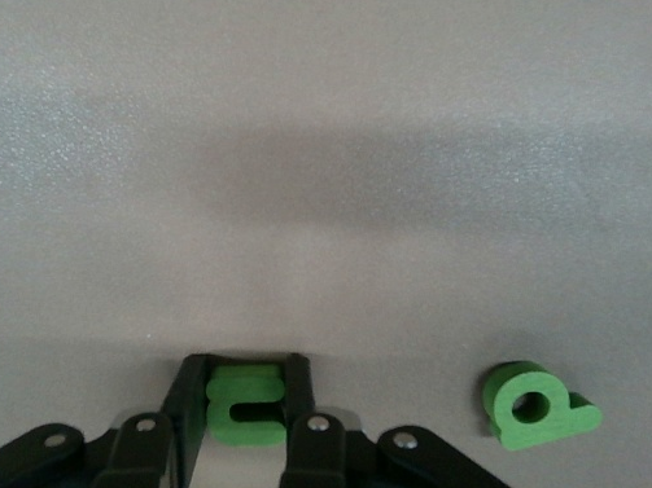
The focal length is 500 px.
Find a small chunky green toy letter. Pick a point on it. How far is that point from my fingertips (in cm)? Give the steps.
Where the fingertips would meet: at (246, 404), depth ≈ 16.4 cm
Small chunky green toy letter: at (530, 409), depth ≈ 16.0 cm
Ahead = object depth − fingertip depth = 16.0 − 16.4 = -0.4 cm
Right of the fingertips ≈ 9.2 cm
Down from the fingertips ≈ 0.0 cm
Distance = √(ahead² + right² + down²) = √((-0.4)² + 9.2² + 0.0²) = 9.2 cm
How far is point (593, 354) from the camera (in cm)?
16.1
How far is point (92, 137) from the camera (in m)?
0.15
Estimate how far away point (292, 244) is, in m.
0.15
